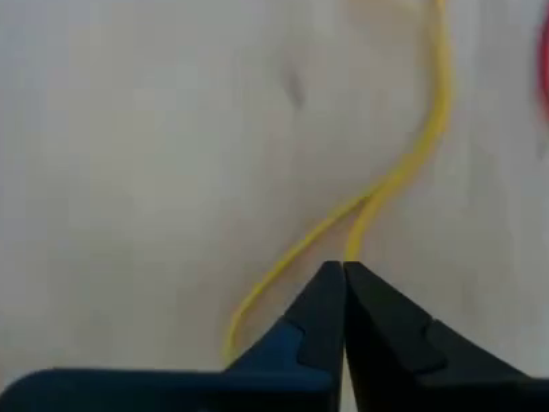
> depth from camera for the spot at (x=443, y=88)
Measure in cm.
11.3
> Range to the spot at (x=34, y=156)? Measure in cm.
10.7
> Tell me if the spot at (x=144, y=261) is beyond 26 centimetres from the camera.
no
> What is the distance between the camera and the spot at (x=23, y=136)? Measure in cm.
10.7
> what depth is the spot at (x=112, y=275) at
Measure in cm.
10.6
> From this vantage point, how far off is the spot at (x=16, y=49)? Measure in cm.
11.3
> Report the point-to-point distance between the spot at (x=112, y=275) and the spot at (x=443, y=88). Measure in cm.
9.7
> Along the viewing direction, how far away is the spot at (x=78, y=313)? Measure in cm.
10.6
